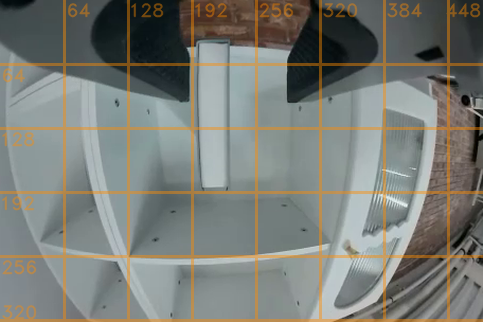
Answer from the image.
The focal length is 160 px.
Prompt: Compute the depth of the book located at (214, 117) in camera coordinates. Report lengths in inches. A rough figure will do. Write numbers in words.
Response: Six inches.

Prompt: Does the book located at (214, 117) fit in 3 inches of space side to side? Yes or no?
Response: Yes.

